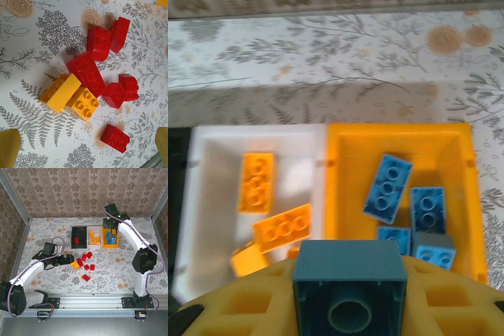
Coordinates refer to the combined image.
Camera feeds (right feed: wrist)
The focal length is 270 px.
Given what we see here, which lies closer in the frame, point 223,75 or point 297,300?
point 297,300

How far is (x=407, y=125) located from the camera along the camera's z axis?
0.227m

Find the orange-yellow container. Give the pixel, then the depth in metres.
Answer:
[349, 161], 0.300 metres

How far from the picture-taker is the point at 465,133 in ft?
0.724

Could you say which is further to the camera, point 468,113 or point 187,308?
point 468,113

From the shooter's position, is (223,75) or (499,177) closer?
(499,177)

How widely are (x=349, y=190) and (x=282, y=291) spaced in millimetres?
226

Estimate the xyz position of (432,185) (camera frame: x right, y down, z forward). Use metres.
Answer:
(0.103, 0.019, 0.288)

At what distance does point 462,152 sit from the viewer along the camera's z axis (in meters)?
0.219

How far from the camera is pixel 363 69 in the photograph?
0.326 metres

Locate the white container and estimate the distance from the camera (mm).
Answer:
(216, 161), 264 mm

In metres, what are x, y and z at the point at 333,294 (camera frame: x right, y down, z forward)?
(-0.001, 0.037, 0.079)

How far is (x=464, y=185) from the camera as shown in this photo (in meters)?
0.218

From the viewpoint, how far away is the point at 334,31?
0.340 meters

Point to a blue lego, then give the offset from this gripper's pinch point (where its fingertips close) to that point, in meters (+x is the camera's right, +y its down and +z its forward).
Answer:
(349, 269), offset (0.000, -0.007, -0.016)

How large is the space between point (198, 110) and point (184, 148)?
0.378 feet

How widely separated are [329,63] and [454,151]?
186mm

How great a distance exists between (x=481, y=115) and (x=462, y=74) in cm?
5.4

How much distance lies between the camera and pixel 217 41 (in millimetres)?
357

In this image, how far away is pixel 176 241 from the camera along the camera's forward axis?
23.0 cm
